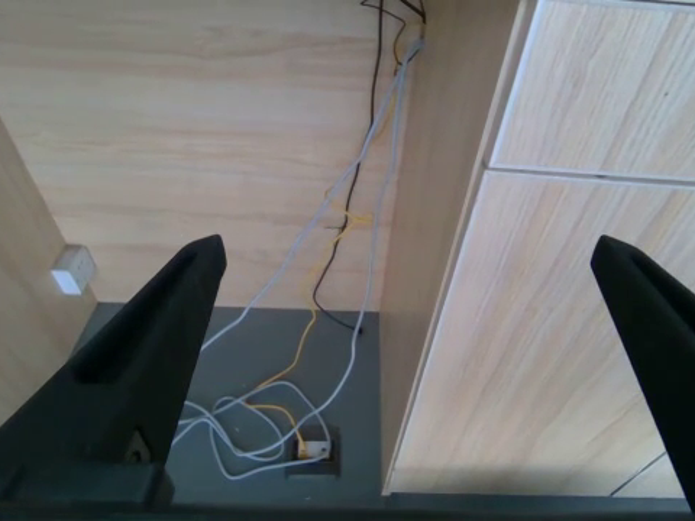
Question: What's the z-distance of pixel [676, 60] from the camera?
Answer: Approx. 12.3 inches.

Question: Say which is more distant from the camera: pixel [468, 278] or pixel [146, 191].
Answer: Pixel [146, 191].

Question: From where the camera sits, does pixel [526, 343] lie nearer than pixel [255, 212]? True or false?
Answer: True.

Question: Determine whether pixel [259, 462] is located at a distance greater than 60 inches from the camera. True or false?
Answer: False.

